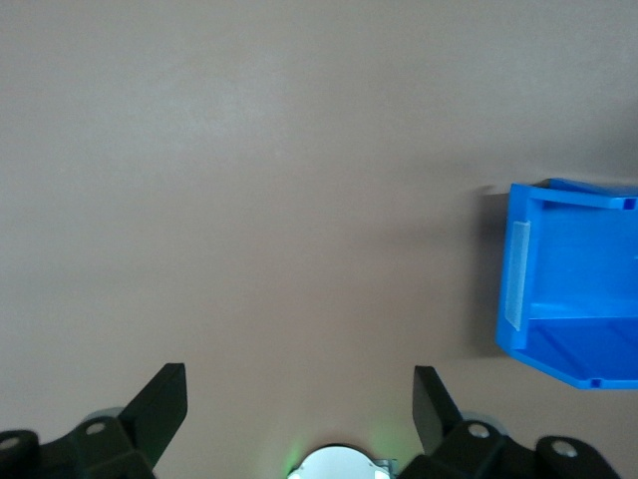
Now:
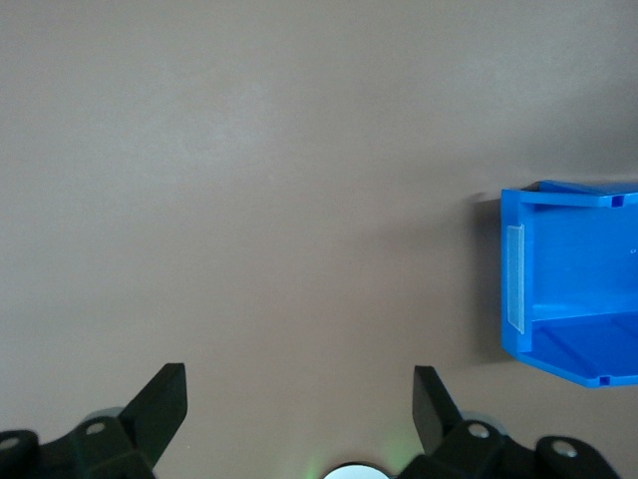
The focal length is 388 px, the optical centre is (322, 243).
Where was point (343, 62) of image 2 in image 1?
[361, 39]
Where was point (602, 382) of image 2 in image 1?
[593, 384]
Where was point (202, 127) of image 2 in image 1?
[211, 95]
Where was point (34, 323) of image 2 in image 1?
[29, 282]
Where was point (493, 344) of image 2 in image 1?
[488, 339]
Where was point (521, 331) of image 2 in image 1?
[517, 328]
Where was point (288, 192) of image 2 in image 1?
[294, 169]
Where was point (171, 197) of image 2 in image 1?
[175, 165]
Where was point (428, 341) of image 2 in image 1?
[422, 331]
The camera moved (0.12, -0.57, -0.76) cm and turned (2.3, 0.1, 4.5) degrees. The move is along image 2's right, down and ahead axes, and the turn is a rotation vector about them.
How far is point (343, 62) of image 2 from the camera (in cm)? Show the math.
Same point in image 1: (361, 39)
Lens distortion: small
Without the rotation = (361, 39) rotated by (-2.3, -0.1, -4.5) degrees = (344, 56)
Shift in y = 56 - 62 = -6 px, too small to triangulate
Estimated depth ~ 53.1 cm
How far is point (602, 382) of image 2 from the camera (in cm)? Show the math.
Same point in image 1: (593, 384)
Lens distortion: small
Without the rotation = (593, 384) rotated by (-2.3, -0.1, -4.5) degrees = (607, 380)
Shift in x = 607 - 602 = 5 px, too small to triangulate
Estimated depth ~ 47.6 cm
